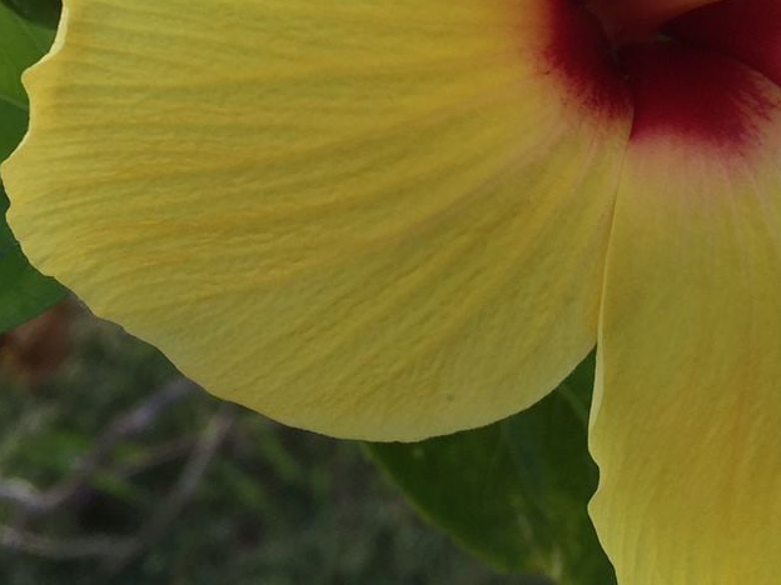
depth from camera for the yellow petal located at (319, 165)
25.4 cm
